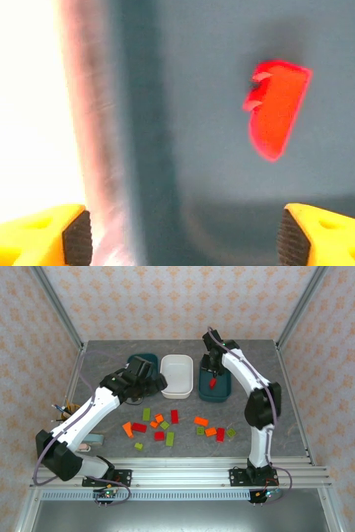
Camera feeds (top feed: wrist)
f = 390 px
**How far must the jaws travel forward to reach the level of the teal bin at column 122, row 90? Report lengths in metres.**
0.091 m

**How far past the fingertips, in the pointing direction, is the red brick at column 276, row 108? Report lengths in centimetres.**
9.9 cm

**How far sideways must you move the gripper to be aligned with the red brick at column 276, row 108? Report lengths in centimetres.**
right 4.6 cm

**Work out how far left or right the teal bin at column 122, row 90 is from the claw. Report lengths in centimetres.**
left 2.9 cm

